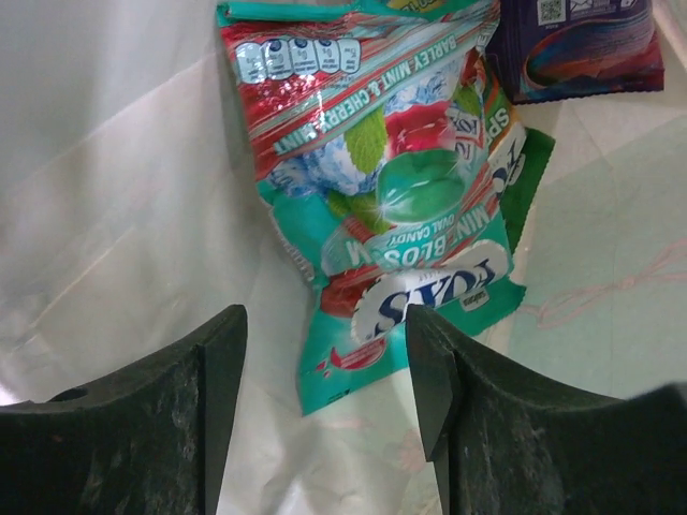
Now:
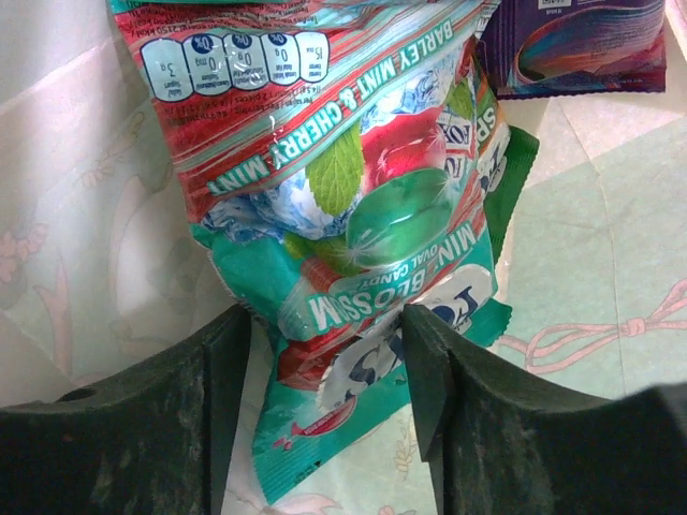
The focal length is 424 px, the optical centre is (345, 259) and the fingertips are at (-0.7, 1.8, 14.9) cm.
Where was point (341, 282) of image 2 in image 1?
[375, 239]
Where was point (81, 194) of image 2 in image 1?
[185, 161]
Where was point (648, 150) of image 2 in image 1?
[655, 144]
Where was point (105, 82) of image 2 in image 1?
[208, 82]
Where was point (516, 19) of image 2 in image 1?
[521, 35]
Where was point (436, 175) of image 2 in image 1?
[448, 154]
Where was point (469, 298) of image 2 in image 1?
[487, 268]
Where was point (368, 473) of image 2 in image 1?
[396, 403]
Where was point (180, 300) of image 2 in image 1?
[249, 253]
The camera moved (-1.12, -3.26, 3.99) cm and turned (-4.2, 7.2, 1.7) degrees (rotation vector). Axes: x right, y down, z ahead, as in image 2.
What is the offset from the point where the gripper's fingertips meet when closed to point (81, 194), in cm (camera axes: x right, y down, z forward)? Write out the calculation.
Same point in image 1: (185, 161)
Lens distortion: small
Corrected for the turn = (185, 161) rotated by (4.2, -7.2, -1.7) degrees = (113, 127)
Shift in y = 127 − 194 = -67 px
Pixels from centre = 127 − 259 = -132 px
Depth = (focal length × move down − pixels from centre × move ahead) ÷ shift = (424 × (-3.26) − (-132) × 3.99) ÷ (-67) = (-1382.24 − (-526.68)) ÷ (-67) = -855.56 ÷ (-67) = 12.8 cm
Right of the camera = (x − centre x) × depth ÷ focal length = (81 − 345) × 12.8 ÷ 424 = -8.0 cm
Down from the camera = (y − centre y) × depth ÷ focal length = (194 − 259) × 12.8 ÷ 424 = -2.0 cm
From the fingertips = (right, down, depth) − fingertips = (-8.0, -2.0, 12.8) − (-0.7, 1.8, 14.9) = (-7.3, -3.8, -2.1) cm
Would the fingertips close on that exact spot? no
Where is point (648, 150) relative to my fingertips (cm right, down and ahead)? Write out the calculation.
Same point in image 1: (655, 144)
Lens distortion: small
Corrected for the turn = (655, 144) rotated by (4.2, -7.2, -1.7) degrees = (582, 112)
Shift in x = 582 − 648 = -66 px
Pixels from centre = 582 − 345 = 237 px
Depth = (focal length × move right − pixels from centre × move ahead) ÷ shift = (424 × (-1.12) − 237 × 3.99) ÷ (-66) = (-474.88 − 945.63) ÷ (-66) = -1420.51 ÷ (-66) = 21.5 cm
Right of the camera ≈ 15.6 cm
Down from the camera ≈ -5.6 cm
From the fingertips = (right, down, depth) − fingertips = (15.6, -5.6, 21.5) − (-0.7, 1.8, 14.9) = (16.3, -7.4, 6.6) cm
Would the fingertips close on that exact spot? no
